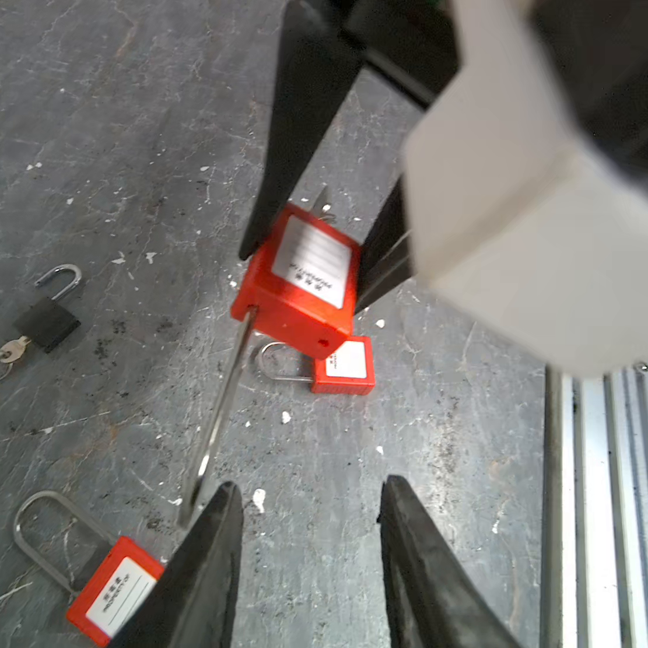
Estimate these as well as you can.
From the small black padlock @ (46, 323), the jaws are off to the right as seen in the photo.
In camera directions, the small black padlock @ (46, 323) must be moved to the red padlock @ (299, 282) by 18 cm to the right, 3 cm up and 14 cm back.
